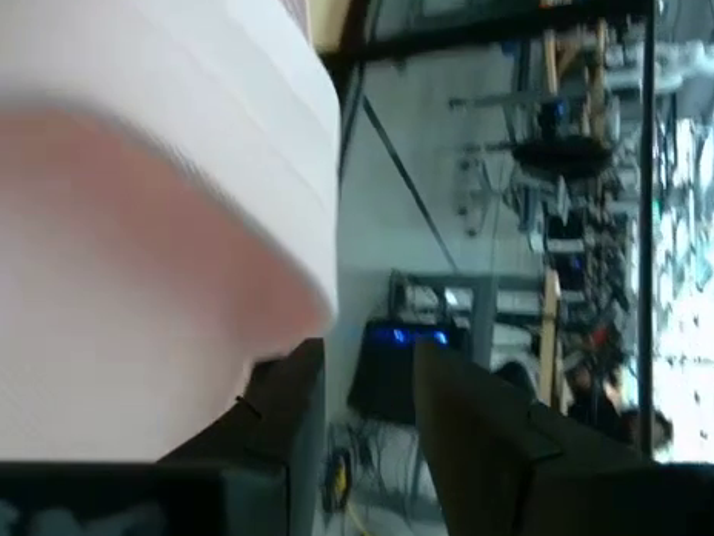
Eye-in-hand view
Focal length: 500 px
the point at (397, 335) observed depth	2.55m
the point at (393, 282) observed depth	2.92m
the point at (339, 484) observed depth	2.32m
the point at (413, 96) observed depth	3.12m
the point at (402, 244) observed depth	3.03m
